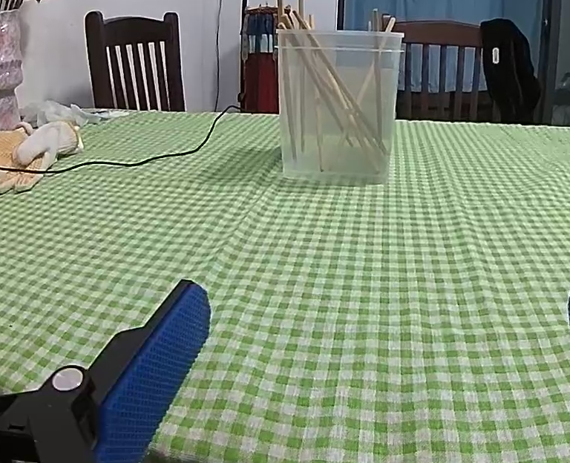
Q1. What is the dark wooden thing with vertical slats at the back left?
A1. It is the back of a wooden chair.

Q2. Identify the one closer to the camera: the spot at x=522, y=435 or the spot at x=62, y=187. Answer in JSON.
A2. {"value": "spot at x=522, y=435"}

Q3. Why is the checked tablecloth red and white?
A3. It's actually green and white.

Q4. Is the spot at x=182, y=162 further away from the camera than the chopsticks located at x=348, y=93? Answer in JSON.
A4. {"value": true}

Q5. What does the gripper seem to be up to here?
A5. Perhaps handling sticks at a table

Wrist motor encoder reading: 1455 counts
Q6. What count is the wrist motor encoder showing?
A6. 1455 counts

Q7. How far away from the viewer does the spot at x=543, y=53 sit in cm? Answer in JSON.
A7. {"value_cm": 196.0}

